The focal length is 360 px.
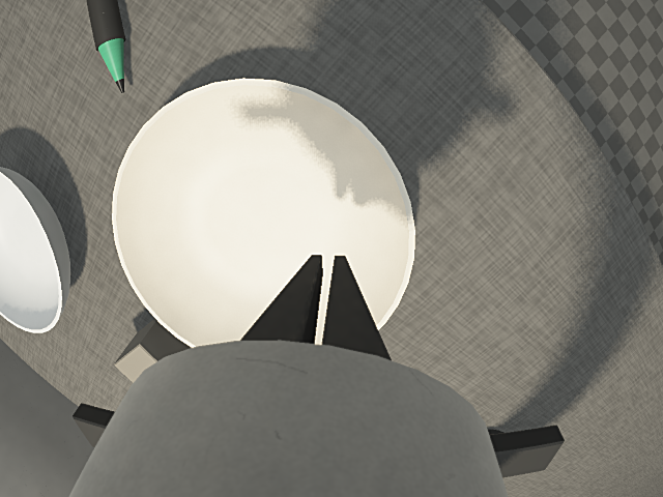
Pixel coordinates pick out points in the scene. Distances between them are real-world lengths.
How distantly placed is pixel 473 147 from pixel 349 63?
8.2 cm

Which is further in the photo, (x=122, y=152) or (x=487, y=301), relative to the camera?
(x=487, y=301)

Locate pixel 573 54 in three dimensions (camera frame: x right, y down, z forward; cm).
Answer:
(62.5, -51.3, 70.9)

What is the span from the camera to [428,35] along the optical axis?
0.164 metres

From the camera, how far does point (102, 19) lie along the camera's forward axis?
0.148m

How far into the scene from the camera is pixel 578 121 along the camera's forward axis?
0.173 m

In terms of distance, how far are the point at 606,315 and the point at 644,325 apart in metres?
0.059

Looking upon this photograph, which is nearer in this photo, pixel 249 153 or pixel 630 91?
pixel 249 153

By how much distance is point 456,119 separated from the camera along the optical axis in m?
0.181

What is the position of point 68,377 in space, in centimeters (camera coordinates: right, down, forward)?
(-27.7, 13.3, 29.7)

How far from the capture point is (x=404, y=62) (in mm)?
171

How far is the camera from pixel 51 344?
27.9 cm

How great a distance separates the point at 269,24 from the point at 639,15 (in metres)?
1.156

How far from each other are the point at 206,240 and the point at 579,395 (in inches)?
13.49

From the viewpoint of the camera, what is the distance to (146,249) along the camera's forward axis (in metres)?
0.200

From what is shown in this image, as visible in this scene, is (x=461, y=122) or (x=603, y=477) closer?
(x=461, y=122)

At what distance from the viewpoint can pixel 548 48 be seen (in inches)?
28.10
